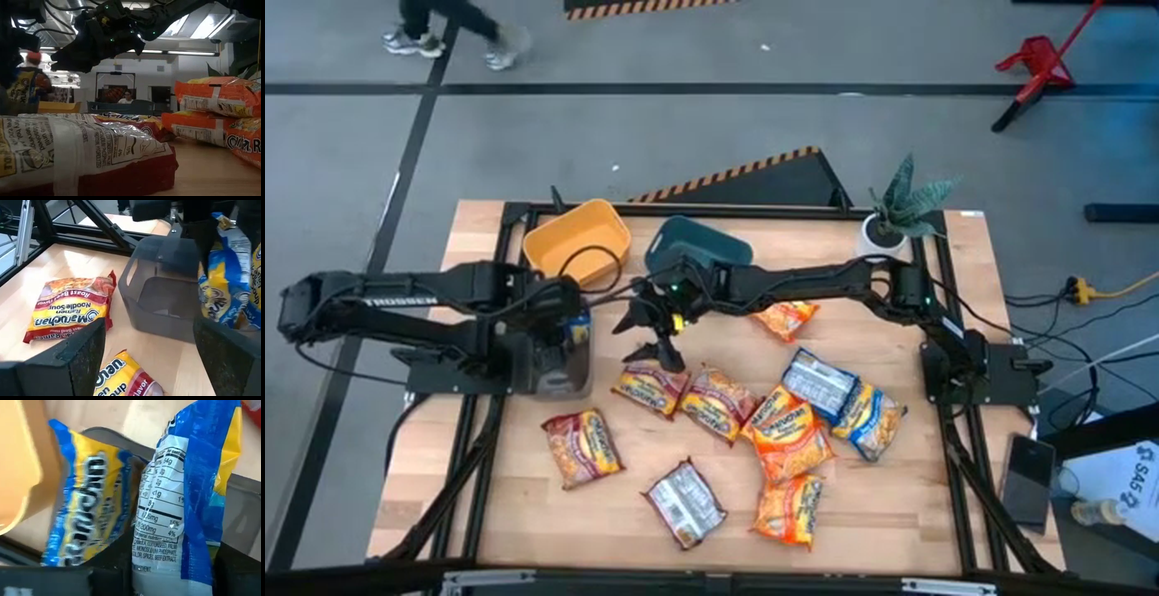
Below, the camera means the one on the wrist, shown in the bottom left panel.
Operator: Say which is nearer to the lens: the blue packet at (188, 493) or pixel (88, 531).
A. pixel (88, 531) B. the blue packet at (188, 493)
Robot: B
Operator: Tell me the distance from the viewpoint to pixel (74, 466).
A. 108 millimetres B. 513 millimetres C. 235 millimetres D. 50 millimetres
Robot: A
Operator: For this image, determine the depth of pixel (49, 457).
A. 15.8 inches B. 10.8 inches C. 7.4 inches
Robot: C
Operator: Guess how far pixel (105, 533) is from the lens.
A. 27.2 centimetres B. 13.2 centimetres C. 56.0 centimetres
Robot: B
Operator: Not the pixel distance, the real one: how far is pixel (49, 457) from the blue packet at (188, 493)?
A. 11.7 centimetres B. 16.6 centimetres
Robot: B
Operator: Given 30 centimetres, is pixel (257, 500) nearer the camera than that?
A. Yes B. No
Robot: A
